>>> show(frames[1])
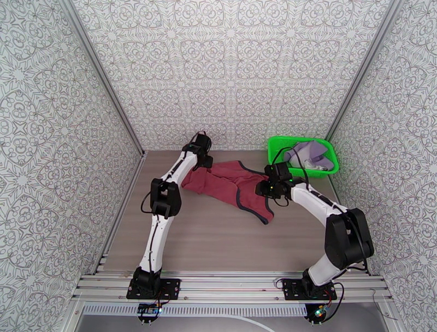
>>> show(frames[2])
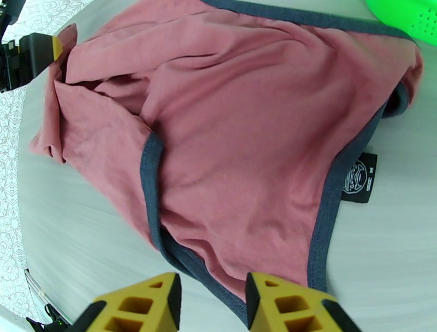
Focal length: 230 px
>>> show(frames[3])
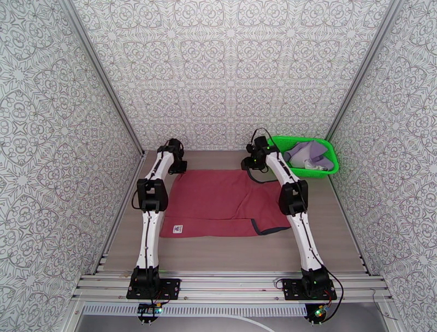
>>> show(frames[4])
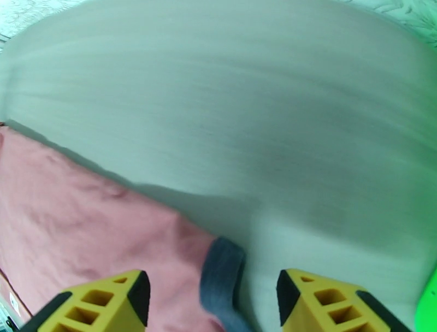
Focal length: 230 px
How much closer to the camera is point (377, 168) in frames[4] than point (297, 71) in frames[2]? 6.6 cm
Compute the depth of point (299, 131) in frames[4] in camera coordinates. 11.5 cm
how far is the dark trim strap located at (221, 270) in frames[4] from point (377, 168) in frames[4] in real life 10.5 cm
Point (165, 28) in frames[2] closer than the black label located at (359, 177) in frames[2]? no
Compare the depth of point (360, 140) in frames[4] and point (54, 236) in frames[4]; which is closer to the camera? point (360, 140) in frames[4]
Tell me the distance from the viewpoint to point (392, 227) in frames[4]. 9.8 cm
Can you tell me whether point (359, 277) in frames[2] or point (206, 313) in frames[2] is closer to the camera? point (359, 277) in frames[2]
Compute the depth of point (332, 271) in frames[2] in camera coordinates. 15.5 cm
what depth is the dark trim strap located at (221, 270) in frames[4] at 12.2 cm
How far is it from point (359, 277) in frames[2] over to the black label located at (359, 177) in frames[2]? 8.4 cm
